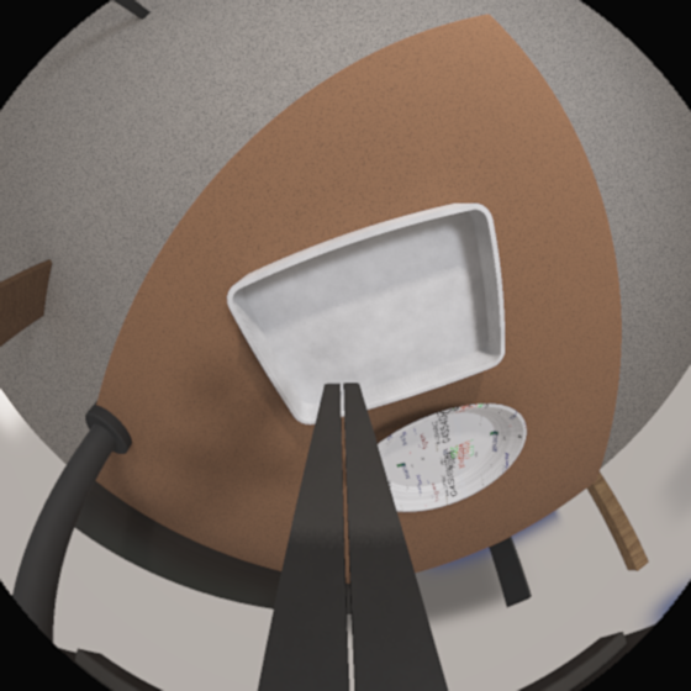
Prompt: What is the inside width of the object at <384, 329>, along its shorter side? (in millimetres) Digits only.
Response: 127

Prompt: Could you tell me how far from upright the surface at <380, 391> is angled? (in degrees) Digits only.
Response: 1

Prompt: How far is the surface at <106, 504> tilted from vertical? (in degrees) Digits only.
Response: 0

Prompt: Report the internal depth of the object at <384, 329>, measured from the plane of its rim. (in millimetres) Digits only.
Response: 23

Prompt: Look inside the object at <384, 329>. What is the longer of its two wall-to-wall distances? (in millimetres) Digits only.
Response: 183

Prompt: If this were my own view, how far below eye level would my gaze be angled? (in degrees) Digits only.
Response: 61

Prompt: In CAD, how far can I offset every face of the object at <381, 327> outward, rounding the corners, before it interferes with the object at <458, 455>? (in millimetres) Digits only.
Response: 31

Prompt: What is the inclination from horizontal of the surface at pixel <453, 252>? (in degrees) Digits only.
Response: 0

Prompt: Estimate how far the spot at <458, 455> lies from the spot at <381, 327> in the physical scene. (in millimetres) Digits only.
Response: 223

